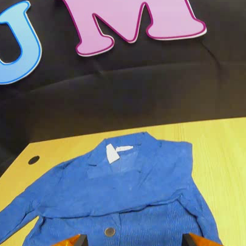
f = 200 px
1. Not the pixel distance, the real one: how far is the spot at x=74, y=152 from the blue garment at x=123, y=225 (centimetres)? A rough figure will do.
39 cm.
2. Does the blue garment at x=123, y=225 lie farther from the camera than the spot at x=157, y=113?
No.
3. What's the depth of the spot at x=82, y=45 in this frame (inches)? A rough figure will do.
20 in.
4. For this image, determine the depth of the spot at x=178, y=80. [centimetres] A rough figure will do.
54 cm.
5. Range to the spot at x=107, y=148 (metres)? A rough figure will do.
0.59 m.
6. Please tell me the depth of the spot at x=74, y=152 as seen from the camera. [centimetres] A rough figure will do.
65 cm.
